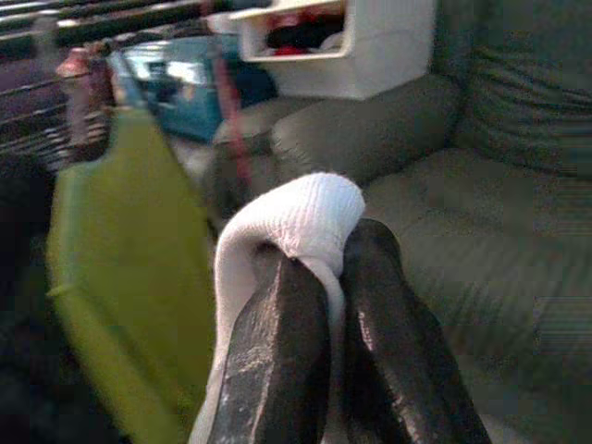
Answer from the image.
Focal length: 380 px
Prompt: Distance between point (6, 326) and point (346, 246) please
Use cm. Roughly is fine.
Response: The estimated distance from point (346, 246) to point (6, 326) is 41 cm.

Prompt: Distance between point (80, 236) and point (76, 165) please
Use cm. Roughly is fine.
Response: The estimated distance from point (76, 165) to point (80, 236) is 7 cm.

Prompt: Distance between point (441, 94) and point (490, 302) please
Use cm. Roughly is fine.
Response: The estimated distance from point (490, 302) to point (441, 94) is 59 cm.

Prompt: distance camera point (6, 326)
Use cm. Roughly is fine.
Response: In camera coordinates, point (6, 326) has a depth of 36 cm.

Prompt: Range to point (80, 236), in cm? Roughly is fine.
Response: Point (80, 236) has a depth from the camera of 32 cm.

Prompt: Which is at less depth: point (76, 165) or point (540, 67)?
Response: Between point (76, 165) and point (540, 67), the one more in the foreground is point (76, 165).

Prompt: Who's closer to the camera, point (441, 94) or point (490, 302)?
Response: For point (441, 94) versus point (490, 302), closer to the camera is point (490, 302).

